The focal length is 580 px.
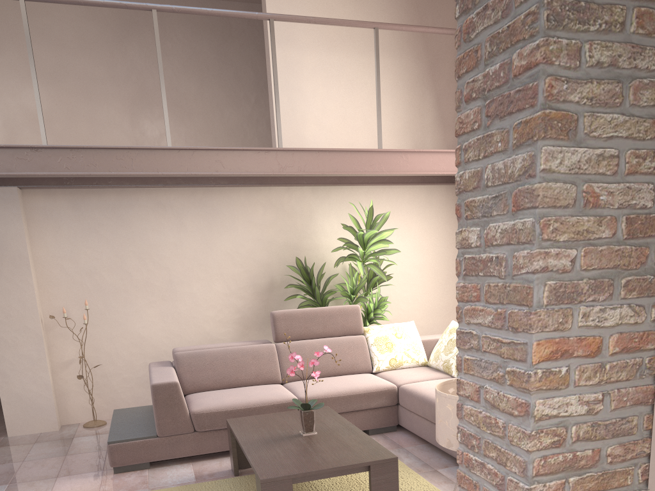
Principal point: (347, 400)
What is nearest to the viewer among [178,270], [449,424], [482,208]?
[482,208]

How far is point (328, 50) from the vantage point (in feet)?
17.8

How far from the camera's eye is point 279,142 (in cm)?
469

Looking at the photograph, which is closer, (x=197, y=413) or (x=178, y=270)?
(x=197, y=413)

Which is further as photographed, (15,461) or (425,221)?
(425,221)

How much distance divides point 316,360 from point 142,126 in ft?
16.1

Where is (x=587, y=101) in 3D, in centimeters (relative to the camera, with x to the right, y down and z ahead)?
(58, -72, 139)

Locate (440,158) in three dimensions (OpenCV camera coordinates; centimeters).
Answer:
(83, -216, 516)

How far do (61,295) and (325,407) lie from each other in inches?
108

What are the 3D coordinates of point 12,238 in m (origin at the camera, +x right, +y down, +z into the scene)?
(-2.70, -1.30, 4.67)

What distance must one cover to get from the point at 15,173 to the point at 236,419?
94.8 inches

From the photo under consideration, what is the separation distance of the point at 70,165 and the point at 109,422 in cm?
218

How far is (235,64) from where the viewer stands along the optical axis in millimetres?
6756

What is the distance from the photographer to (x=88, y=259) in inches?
199

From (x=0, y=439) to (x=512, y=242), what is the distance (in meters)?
4.82

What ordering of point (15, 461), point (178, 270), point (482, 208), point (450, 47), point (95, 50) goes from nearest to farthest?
point (482, 208) → point (15, 461) → point (178, 270) → point (450, 47) → point (95, 50)

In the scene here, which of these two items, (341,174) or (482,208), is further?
(341,174)

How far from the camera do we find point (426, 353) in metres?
5.23

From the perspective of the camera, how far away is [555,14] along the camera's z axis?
4.32ft

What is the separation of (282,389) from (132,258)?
1.99 metres

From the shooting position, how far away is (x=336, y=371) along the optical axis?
15.8 feet

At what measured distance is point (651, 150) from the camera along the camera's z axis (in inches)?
58.1

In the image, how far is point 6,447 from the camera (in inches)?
184
